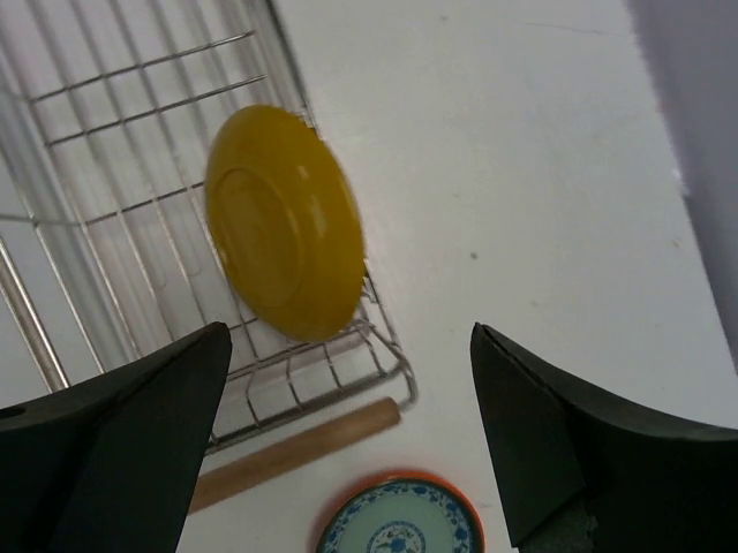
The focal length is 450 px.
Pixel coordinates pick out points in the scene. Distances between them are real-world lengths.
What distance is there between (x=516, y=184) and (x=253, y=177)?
0.823 ft

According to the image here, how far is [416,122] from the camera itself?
38.9cm

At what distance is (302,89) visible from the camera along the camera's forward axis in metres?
0.371

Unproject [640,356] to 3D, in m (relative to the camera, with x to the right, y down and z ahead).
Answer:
(0.263, 0.071, 0.434)

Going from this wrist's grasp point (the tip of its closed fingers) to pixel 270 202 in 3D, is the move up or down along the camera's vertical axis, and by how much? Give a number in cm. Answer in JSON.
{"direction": "up", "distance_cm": 6.1}

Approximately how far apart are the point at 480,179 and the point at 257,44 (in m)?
0.216

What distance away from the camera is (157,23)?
0.347 metres

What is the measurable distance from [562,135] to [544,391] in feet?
1.252

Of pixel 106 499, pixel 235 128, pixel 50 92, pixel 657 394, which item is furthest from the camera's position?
pixel 657 394

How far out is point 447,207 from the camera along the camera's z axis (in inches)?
15.64

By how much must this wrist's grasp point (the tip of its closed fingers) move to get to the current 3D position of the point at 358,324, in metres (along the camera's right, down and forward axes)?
(-0.003, 0.019, 0.240)

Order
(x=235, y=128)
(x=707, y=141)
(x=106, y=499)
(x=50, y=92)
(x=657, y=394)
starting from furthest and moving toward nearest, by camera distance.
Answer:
(x=657, y=394) > (x=707, y=141) > (x=50, y=92) > (x=235, y=128) > (x=106, y=499)

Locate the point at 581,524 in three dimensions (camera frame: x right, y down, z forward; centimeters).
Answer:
(3.6, 4.0, 7.5)

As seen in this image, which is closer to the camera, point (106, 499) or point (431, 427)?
point (106, 499)

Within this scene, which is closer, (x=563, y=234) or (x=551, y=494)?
(x=551, y=494)

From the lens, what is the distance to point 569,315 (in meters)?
0.420

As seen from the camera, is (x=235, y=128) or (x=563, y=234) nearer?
(x=235, y=128)

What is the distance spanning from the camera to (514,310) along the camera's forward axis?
0.412 meters

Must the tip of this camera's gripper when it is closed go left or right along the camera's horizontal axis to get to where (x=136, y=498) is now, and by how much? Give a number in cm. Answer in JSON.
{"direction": "left", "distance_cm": 4.1}

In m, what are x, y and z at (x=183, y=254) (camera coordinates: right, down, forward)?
(-0.148, -0.023, 0.359)

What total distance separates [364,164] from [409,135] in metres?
0.047

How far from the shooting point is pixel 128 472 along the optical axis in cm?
8.7

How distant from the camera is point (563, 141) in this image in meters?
0.409

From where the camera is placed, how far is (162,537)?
10.1cm

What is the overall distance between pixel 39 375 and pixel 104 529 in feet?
1.153

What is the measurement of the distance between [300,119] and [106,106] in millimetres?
204

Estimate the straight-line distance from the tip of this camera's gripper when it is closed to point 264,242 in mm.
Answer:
135
